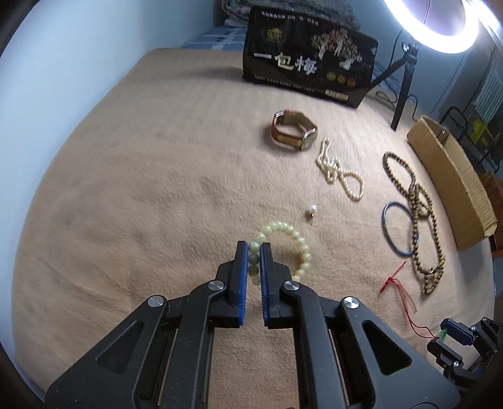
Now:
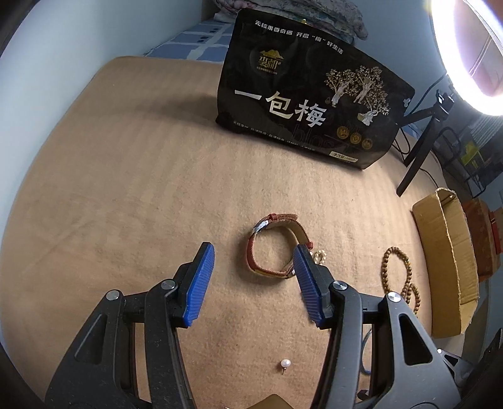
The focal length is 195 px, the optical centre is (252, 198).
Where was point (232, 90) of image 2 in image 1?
[252, 55]
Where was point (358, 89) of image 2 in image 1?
[334, 45]
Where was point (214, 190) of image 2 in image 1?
[245, 106]
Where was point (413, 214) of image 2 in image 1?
[409, 142]
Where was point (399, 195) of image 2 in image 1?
[394, 130]
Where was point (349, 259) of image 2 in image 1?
[351, 149]
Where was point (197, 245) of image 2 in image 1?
[236, 129]
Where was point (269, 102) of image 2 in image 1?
[277, 60]
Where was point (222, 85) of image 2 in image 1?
[245, 54]
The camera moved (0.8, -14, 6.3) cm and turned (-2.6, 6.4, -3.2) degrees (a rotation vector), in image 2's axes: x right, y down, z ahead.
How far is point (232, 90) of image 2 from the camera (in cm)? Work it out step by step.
Same point in image 1: (252, 55)
Lens distortion: too large to triangulate
Depth ~ 19.0 cm
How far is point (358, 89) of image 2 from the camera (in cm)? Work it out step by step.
Same point in image 1: (334, 45)
Lens distortion: too large to triangulate
Depth ~ 17.5 cm
